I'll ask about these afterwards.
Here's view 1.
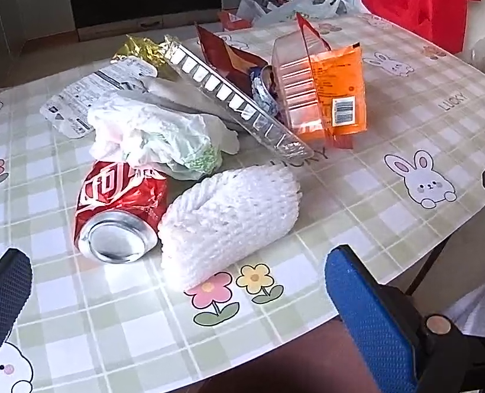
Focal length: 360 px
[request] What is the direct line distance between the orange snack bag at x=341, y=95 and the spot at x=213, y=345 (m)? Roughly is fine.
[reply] 0.28 metres
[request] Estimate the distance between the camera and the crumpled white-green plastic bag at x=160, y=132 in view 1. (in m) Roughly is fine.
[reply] 0.26 metres
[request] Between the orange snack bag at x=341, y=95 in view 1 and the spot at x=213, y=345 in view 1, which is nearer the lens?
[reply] the spot at x=213, y=345 in view 1
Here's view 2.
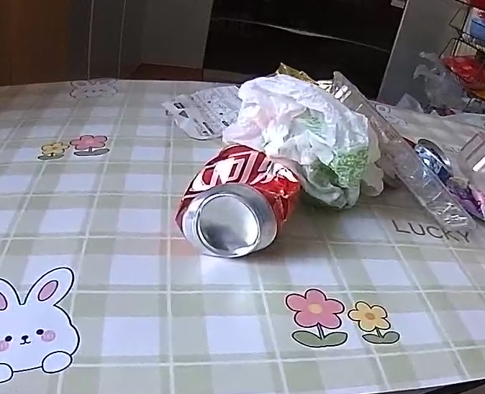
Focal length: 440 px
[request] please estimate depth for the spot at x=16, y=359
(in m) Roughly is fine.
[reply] 0.23 metres
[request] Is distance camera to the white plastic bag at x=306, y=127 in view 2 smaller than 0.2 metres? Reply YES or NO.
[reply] NO
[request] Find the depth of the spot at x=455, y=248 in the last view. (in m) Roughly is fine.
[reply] 0.39 metres
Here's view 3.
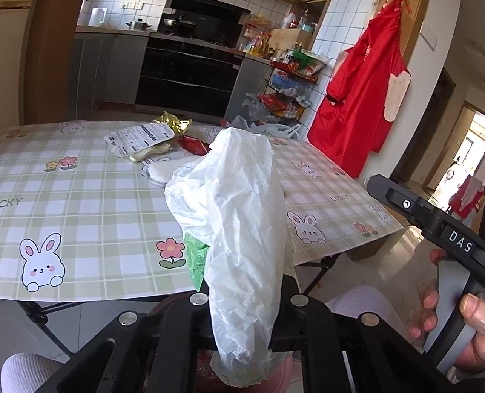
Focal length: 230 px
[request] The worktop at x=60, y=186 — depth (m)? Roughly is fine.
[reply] 0.33 metres
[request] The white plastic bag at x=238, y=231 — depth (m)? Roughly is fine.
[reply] 0.08 metres
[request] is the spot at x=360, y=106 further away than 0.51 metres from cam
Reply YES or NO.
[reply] YES
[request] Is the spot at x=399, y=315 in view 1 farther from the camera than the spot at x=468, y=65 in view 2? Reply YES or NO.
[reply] NO
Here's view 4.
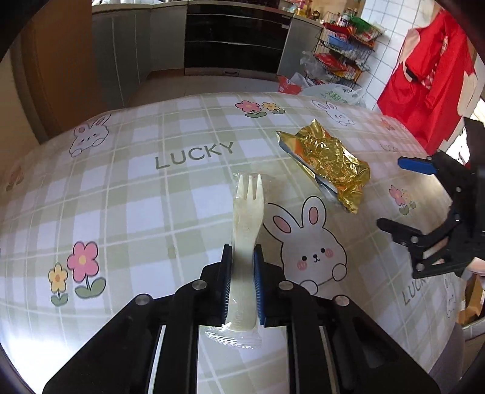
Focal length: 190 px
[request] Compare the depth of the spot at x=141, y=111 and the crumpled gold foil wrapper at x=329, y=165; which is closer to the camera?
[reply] the crumpled gold foil wrapper at x=329, y=165
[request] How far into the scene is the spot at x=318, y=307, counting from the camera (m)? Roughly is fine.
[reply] 0.06 metres
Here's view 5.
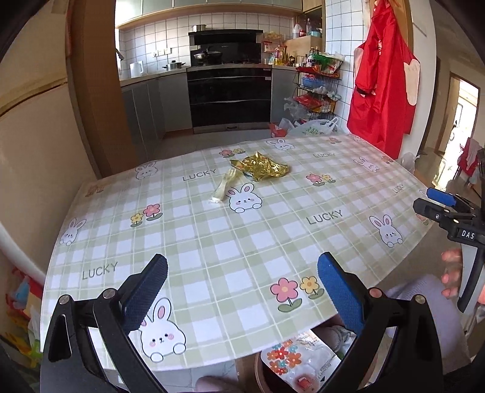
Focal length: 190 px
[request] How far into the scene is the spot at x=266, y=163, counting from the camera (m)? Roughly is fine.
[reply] 0.50 metres
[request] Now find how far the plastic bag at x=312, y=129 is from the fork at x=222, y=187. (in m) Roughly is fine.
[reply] 1.20 metres
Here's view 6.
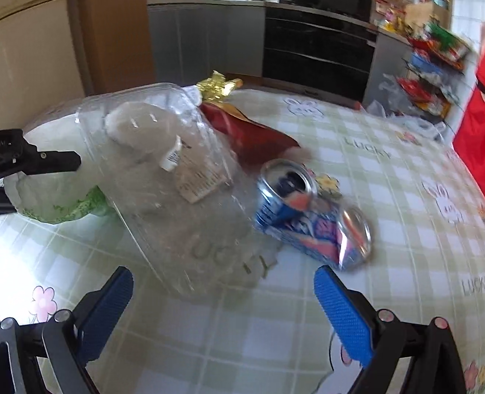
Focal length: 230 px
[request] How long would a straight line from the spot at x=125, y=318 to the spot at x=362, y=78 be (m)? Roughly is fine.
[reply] 2.03 metres
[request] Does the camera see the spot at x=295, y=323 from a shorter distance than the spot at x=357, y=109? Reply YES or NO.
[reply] YES
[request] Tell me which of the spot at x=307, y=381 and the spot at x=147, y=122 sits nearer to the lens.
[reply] the spot at x=307, y=381
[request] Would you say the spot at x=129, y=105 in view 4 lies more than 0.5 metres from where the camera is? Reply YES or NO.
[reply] YES
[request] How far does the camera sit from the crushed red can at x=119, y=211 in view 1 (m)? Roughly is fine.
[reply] 0.27 metres
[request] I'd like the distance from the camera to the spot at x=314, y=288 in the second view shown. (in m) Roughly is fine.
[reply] 0.32 metres
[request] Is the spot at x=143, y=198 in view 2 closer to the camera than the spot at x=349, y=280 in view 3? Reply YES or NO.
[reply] YES
